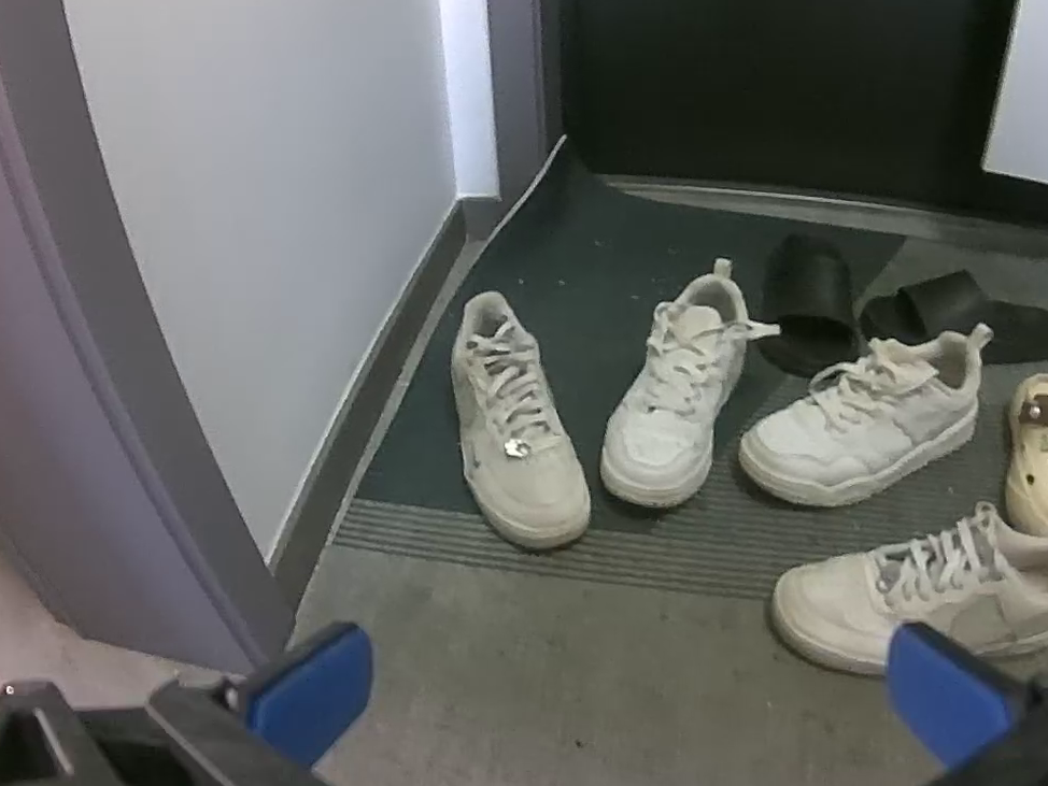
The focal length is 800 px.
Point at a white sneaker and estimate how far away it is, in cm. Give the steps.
Pixel: (525, 481)
Edges: (461, 440), (554, 407)
Apparent span = √((554 - 461)² + (440 - 407)²) = 99 px
Physical span ≈ 9.5 cm
Distance = focal length × physical span / apparent span = 800 × 9.5 / 99 = 76.8 cm
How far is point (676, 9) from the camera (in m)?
1.059
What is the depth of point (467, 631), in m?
0.655
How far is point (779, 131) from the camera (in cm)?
118.0
